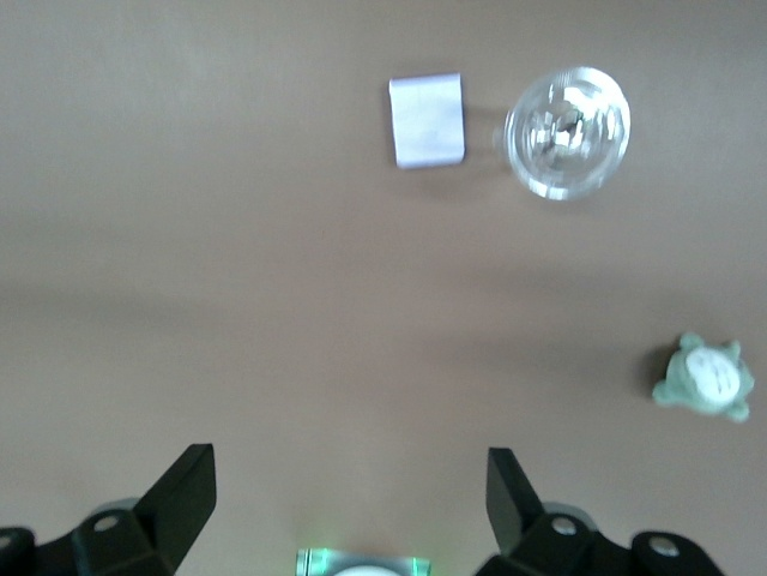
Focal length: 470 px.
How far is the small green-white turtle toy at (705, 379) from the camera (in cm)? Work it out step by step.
Real size ≈ 8.0 cm
Edges: (699, 412), (713, 346)
Size in pixels = √((713 - 699)² + (412 - 346)²) = 67 px
Depth = focal length · real size / size in pixels = 470 · 8.0 / 67 = 56.1 cm
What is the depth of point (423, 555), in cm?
67.4
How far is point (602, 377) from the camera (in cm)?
59.2
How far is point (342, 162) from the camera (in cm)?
51.7
